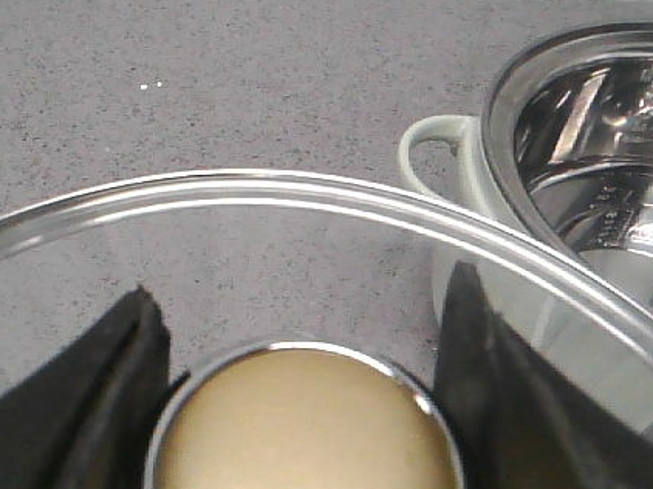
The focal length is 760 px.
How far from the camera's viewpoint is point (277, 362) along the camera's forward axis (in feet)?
0.359

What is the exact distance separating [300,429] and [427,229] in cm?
10.5

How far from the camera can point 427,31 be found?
0.647m

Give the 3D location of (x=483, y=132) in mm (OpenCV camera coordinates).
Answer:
(70, -50, 335)

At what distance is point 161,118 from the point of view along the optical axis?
54.2 centimetres

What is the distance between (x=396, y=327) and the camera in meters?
0.429

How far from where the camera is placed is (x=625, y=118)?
42.3cm

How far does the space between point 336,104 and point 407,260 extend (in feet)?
0.528

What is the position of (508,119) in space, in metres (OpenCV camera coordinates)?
(0.084, -0.057, 0.347)

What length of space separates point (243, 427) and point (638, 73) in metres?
0.375

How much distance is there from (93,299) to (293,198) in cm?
24.9

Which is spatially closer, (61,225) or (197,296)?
(61,225)

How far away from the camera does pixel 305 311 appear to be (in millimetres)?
430

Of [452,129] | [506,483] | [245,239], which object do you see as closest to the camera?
[506,483]

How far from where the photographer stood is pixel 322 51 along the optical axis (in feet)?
2.024

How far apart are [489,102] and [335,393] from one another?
265 millimetres

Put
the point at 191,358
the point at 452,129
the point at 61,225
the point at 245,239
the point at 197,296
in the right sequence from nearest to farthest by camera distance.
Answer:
the point at 61,225 → the point at 452,129 → the point at 191,358 → the point at 197,296 → the point at 245,239

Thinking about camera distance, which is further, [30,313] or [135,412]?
[30,313]

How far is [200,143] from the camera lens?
52.6 centimetres

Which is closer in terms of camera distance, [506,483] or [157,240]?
[506,483]

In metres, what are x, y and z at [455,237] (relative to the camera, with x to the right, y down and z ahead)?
(0.033, -0.002, 0.196)

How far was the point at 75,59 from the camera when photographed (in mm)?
585
